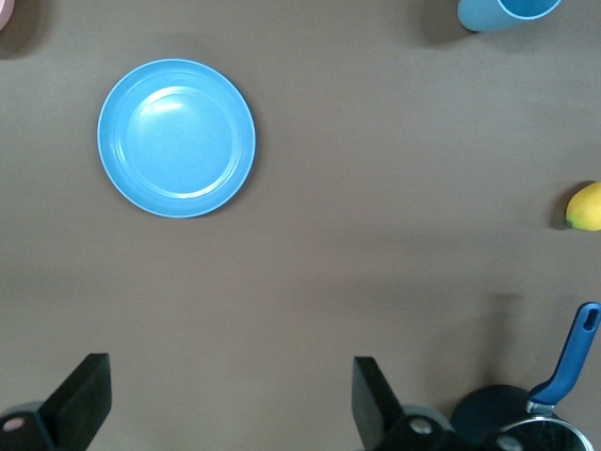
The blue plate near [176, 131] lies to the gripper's left.
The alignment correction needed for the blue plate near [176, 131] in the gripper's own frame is 9.8 cm left and 12.5 cm up.
